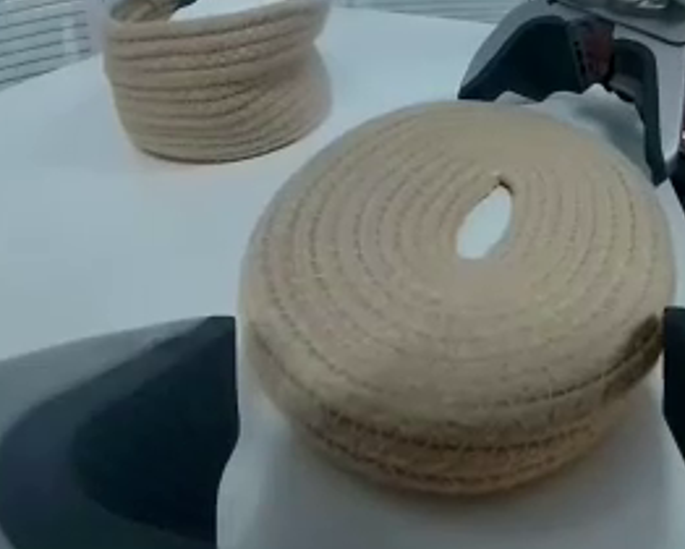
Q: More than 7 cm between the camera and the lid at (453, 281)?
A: yes
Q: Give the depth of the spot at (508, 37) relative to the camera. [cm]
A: ~21.7 cm
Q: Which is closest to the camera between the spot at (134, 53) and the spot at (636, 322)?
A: the spot at (636, 322)
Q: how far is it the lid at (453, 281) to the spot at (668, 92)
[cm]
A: ~17.0 cm
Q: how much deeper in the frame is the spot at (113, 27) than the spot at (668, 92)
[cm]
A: ~2.9 cm
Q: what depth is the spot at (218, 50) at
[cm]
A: ~17.6 cm
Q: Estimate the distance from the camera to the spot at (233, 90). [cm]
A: ~19.3 cm
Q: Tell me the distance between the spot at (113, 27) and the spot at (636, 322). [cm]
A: ~26.0 cm
